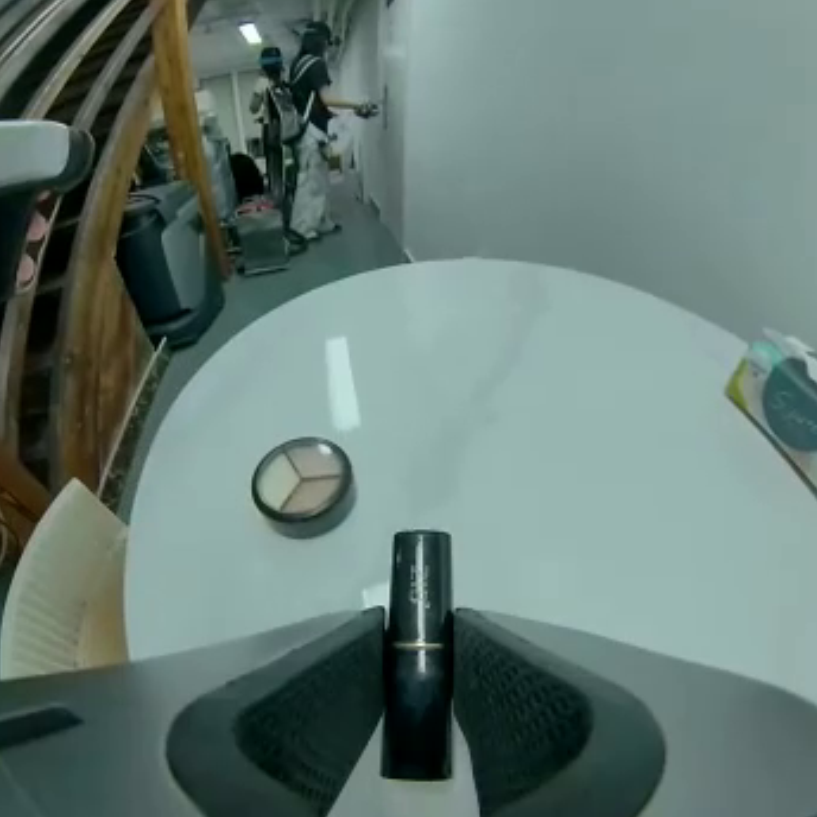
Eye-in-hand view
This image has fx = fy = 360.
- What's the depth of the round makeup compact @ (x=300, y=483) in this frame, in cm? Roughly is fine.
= 16
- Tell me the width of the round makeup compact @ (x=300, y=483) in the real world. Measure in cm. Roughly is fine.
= 5
